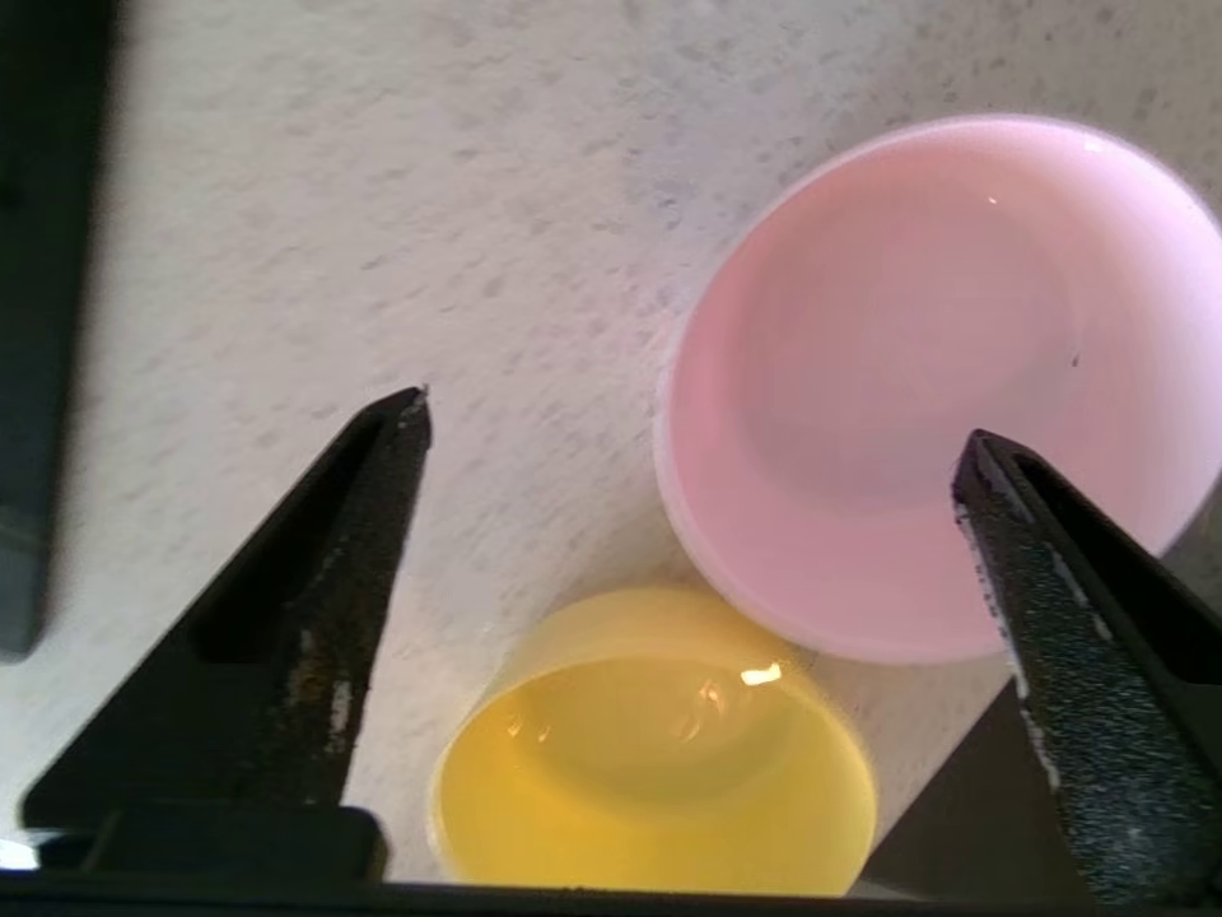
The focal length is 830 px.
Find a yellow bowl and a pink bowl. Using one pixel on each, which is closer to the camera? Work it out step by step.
Yellow bowl: at (652, 768), depth ≈ 27.2 cm
Pink bowl: at (987, 282), depth ≈ 21.3 cm
Depths: 21.3 < 27.2
Answer: pink bowl
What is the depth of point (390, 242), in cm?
21.1
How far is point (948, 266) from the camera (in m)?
0.212
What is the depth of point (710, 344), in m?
0.220
